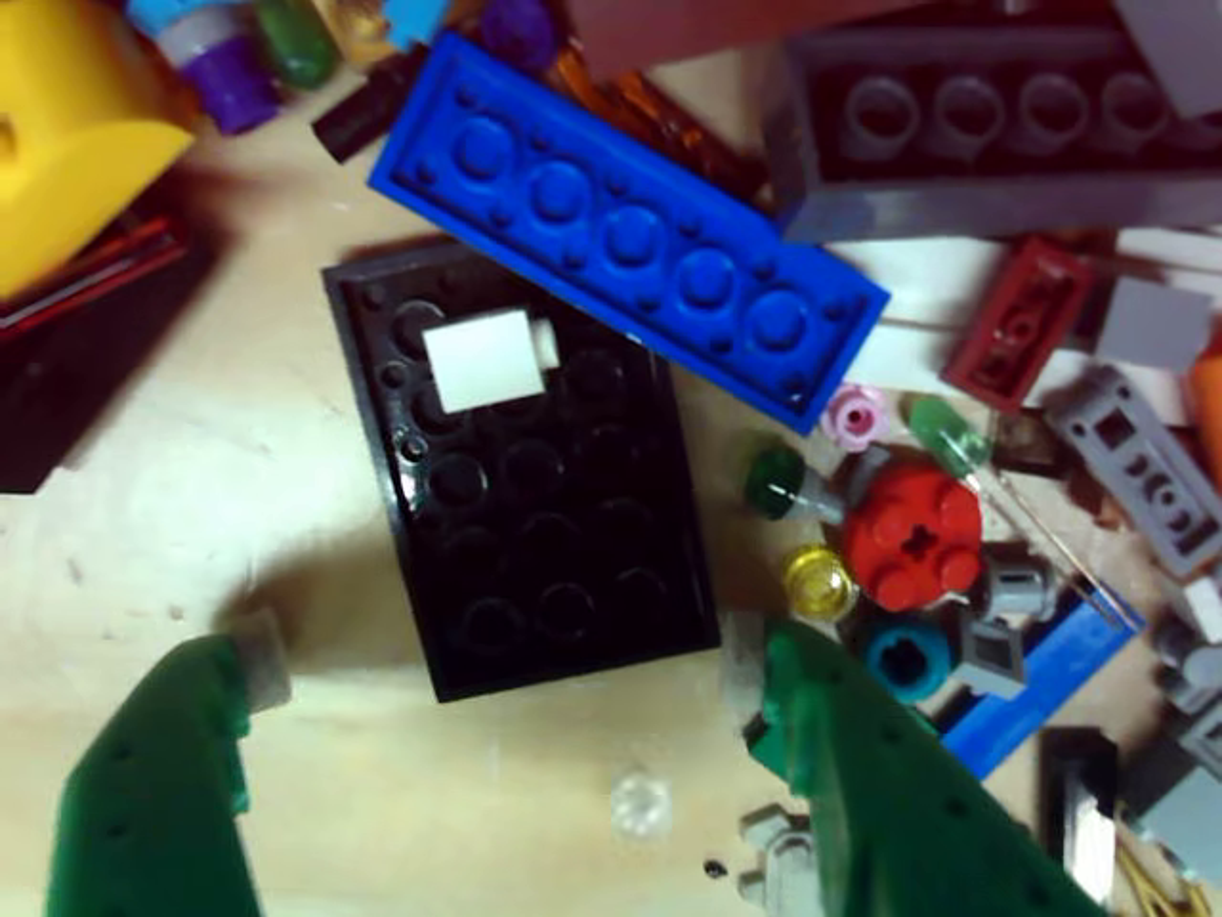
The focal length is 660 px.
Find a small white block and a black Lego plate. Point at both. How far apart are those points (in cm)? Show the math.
Small white block: at (489, 358), depth ≈ 9.2 cm
Black Lego plate: at (545, 526), depth ≈ 10.1 cm
Offset in the image plane ≈ 2.5 cm
Depth offset = 10.1 - 9.2 = 0.9 cm
Straight-line distance = √(offset in the image plane² + depth offset²) = √(2.5² + 0.9²) = 2.7 cm
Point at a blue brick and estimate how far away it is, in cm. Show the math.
Position in the image: (493, 157)
Edges: (407, 107), (848, 366)
Size in the image = √((848 - 407)² + (366 - 107)²) = 511 px
Physical size ≈ 6.7 cm
Depth = focal length × physical size / size in the image = 660 × 6.7 / 511 = 8.7 cm
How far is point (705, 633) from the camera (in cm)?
10.4
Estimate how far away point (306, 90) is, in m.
0.091
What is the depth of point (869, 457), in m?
0.103
